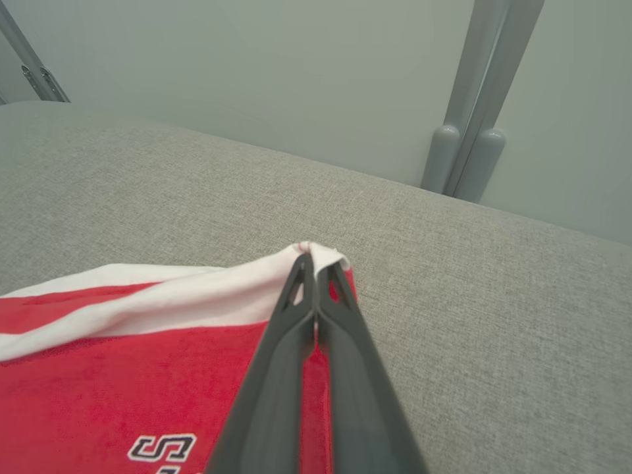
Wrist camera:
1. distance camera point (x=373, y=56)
Approximately 448 millimetres.
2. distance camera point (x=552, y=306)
Approximately 173 millimetres.
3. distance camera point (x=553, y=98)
Approximately 409 millimetres.
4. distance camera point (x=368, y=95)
Approximately 492 millimetres.
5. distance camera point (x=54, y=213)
Approximately 233 millimetres.
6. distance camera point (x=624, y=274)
Approximately 188 millimetres.
